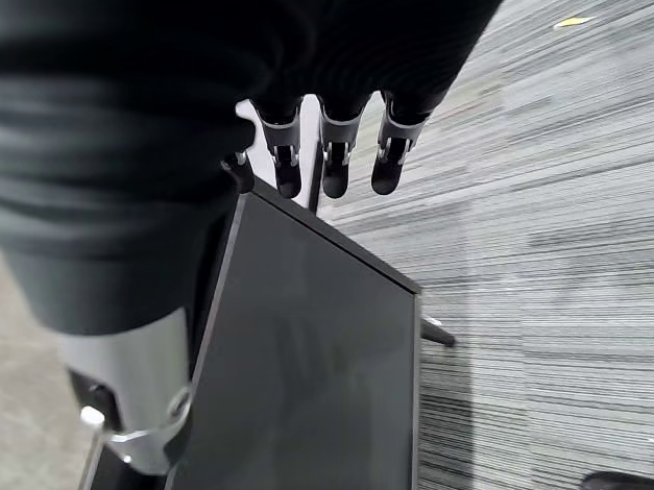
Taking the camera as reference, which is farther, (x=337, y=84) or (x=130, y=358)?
(x=337, y=84)

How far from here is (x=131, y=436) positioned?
0.075 metres

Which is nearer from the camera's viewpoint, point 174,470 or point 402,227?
point 174,470

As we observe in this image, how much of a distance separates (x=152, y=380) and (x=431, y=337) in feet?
2.042

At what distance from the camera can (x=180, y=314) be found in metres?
0.073

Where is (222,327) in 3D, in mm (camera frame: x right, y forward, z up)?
(-76, 232, -60)

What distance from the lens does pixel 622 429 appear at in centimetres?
48.8

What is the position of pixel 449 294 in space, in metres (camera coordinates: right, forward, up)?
(0.262, 0.723, -0.108)

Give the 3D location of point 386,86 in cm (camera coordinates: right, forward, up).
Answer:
(1.6, 9.4, 4.4)

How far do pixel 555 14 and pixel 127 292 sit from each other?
1.134 meters

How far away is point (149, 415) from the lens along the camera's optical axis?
75 mm

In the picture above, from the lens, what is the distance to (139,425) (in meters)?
0.075

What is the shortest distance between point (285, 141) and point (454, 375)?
64.4 centimetres

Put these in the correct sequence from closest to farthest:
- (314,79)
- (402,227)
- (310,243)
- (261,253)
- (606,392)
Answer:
(314,79), (261,253), (310,243), (606,392), (402,227)

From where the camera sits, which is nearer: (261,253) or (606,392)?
(261,253)

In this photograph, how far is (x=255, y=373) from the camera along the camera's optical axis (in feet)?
0.815

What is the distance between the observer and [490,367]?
2.034ft

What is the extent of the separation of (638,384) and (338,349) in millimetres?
488

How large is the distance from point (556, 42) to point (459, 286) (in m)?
0.619

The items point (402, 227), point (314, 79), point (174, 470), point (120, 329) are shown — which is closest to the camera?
point (120, 329)

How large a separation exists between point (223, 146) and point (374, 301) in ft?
1.155

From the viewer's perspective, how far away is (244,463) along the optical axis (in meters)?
0.231

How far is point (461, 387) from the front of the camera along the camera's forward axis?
2.088 ft
